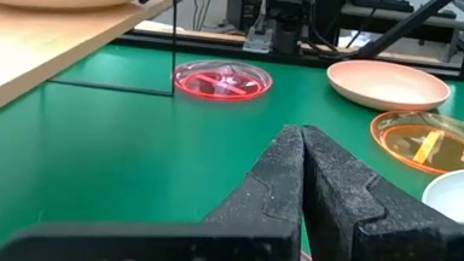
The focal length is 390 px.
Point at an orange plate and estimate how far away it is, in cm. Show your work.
Location: (388, 87)
Edges: (329, 77), (447, 96)
Size in the image = sqrt((447 - 329)**2 + (96 - 77)**2) = 120 px
Physical size ~ 19.1 cm
Depth = focal length * physical size / size in the image = 390 * 19.1 / 120 = 62.1 cm
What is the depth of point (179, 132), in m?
0.47
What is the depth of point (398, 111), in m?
0.58
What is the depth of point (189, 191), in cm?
37.3
